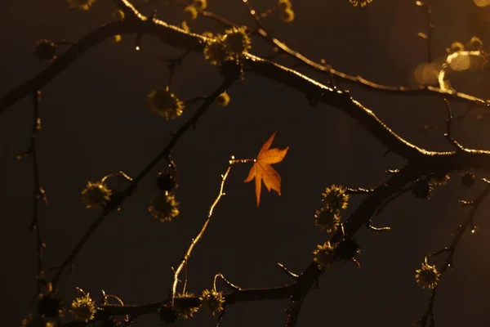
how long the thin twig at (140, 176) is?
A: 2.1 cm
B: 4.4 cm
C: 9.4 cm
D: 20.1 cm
D
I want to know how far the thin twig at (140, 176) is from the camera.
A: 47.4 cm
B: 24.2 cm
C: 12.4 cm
A
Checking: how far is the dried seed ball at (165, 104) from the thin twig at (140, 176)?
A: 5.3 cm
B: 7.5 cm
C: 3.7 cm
B
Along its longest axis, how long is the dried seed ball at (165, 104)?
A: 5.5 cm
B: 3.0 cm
B
